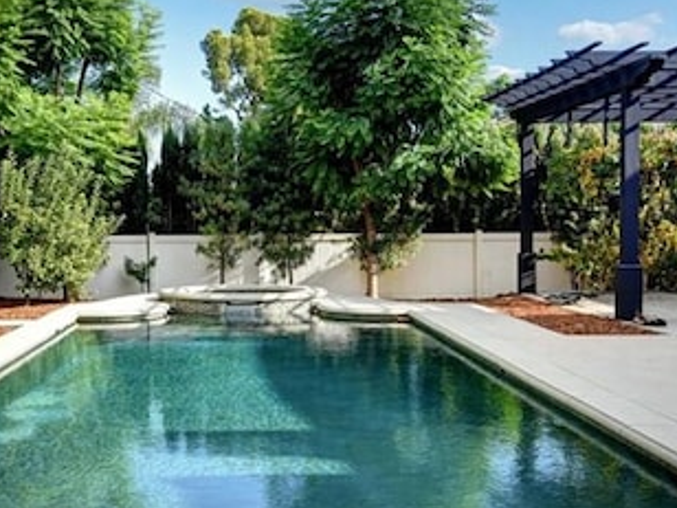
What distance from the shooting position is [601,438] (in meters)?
6.30

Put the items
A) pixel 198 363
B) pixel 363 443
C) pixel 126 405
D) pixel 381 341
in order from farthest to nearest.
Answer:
pixel 381 341, pixel 198 363, pixel 126 405, pixel 363 443

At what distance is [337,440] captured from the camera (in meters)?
6.54

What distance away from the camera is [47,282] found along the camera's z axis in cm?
1418

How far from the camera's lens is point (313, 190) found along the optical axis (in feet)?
51.4

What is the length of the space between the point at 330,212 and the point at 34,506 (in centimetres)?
1211

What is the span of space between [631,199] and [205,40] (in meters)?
28.1

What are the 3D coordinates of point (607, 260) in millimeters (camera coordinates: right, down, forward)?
(4247, 102, 14919)

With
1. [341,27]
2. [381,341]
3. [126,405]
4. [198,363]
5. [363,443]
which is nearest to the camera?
[363,443]

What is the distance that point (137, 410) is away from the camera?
7.58 meters

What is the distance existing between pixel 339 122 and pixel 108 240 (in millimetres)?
4698

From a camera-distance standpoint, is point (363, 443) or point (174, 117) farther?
point (174, 117)

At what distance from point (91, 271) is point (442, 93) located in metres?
6.33

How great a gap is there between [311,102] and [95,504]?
1102 cm

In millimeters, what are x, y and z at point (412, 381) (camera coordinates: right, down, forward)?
(702, 1234, 8936)

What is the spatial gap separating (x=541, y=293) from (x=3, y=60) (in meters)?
10.1

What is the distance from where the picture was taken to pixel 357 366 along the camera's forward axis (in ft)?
32.2

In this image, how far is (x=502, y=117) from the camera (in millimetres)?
18167

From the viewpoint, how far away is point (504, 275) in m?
17.2

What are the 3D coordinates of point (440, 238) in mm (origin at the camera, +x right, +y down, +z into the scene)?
(1855, -285, 16968)

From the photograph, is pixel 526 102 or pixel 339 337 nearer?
pixel 339 337

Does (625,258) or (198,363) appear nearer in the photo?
(198,363)

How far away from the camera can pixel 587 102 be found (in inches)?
527
